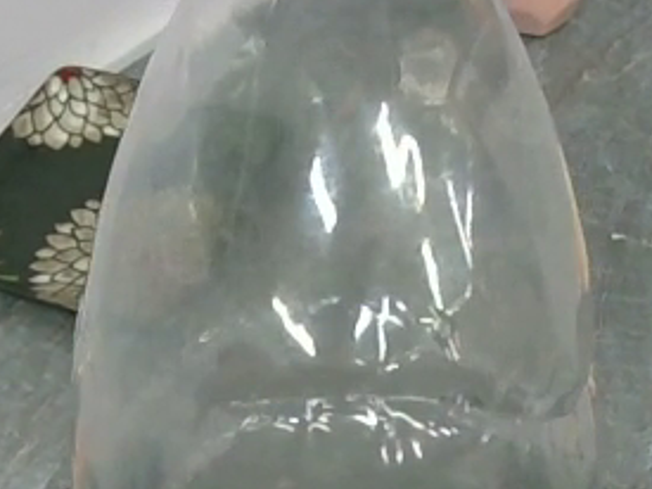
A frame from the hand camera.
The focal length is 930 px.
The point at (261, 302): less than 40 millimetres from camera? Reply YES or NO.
NO
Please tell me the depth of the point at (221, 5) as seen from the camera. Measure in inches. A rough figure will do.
approximately 3 inches
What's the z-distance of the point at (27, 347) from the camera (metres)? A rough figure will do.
approximately 0.57 metres
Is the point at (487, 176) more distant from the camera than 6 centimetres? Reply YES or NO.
YES
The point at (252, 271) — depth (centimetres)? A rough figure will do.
approximately 8 centimetres
